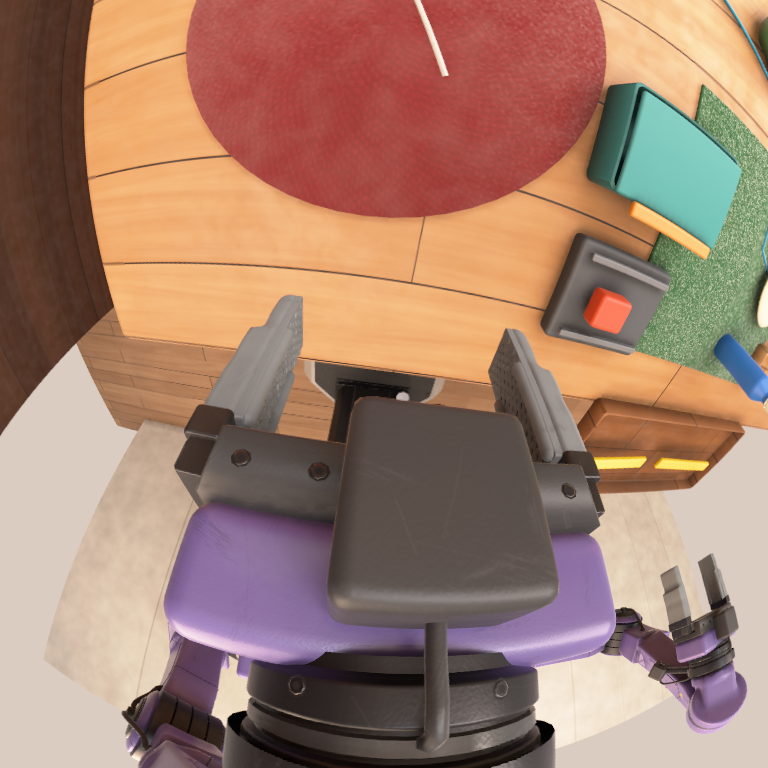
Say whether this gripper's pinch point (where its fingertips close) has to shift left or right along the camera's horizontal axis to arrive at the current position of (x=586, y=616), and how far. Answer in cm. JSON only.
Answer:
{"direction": "right", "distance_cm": 3.2}

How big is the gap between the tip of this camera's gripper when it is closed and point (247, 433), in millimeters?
99

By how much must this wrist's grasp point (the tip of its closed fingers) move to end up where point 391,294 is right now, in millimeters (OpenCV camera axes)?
(-1, -71, 187)

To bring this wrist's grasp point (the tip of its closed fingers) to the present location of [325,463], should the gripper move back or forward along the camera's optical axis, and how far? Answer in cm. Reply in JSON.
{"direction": "back", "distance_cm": 8.6}

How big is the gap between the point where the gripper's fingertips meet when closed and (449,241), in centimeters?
19.3

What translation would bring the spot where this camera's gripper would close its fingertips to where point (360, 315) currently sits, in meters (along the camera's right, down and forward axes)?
(-0.035, -0.052, 0.206)

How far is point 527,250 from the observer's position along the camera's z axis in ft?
0.979

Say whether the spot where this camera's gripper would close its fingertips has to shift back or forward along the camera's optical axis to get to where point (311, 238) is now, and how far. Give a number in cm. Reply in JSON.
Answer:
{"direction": "forward", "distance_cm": 14.8}

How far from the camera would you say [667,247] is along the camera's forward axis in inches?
10.29

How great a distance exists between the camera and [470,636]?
0.148 feet

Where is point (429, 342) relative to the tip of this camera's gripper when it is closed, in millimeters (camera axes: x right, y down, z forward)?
(44, -25, 226)

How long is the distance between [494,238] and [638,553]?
222.2 centimetres

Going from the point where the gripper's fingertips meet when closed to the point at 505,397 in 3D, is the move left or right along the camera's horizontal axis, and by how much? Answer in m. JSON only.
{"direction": "right", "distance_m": 0.044}

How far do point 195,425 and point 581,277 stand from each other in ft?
1.133

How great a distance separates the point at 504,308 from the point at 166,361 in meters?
1.606

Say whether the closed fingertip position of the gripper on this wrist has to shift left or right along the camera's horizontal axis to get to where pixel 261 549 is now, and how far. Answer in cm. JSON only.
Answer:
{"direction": "left", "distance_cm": 3.1}

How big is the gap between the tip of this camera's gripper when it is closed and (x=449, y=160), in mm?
199

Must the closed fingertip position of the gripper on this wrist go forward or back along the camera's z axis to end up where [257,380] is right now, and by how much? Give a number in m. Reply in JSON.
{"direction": "back", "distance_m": 0.056}

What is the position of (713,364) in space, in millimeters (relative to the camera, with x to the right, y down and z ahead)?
(546, -32, 358)

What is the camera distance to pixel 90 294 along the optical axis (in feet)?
2.757
